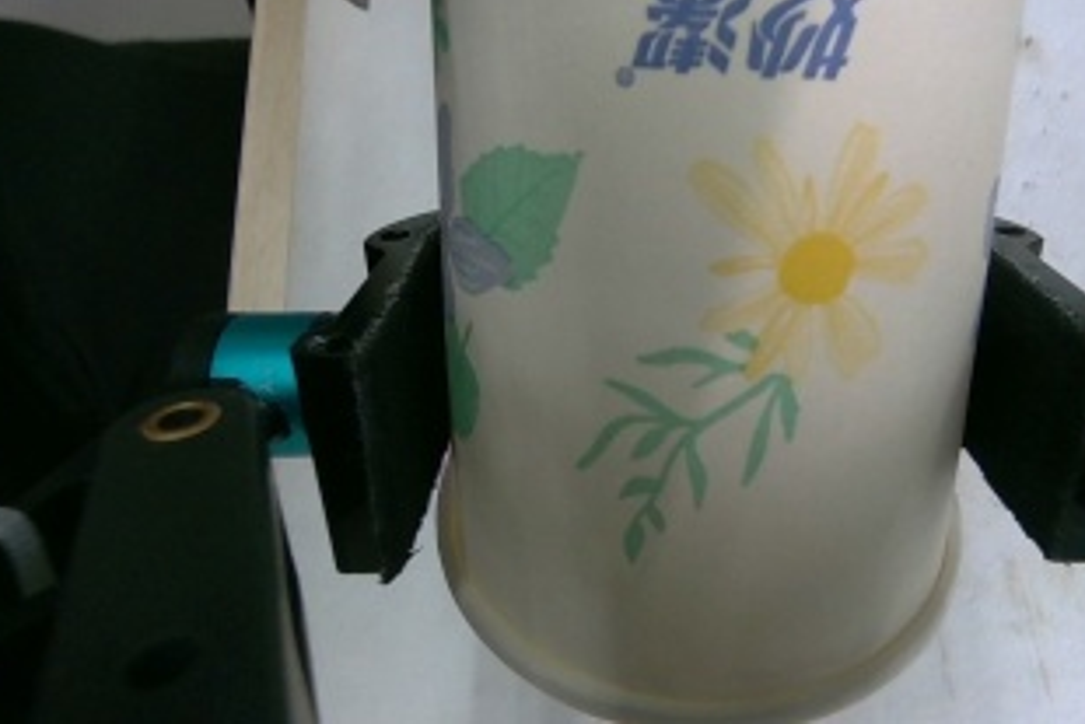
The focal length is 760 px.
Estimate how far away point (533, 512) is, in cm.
8.2
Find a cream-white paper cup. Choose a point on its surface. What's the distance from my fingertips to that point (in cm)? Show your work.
Where the fingertips would meet: at (692, 347), depth ≈ 11.2 cm
Cream-white paper cup: at (729, 50), depth ≈ 6.4 cm
Ahead = object depth − fingertip depth = 6.4 − 11.2 = -4.8 cm
Right of the fingertips ≈ -0.1 cm
Down from the fingertips ≈ -2.8 cm
Total distance = √(ahead² + right² + down²) = √((-4.8)² + (-0.1)² + (-2.8)²) = 5.6 cm
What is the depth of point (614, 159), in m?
0.07
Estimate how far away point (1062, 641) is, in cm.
17.1
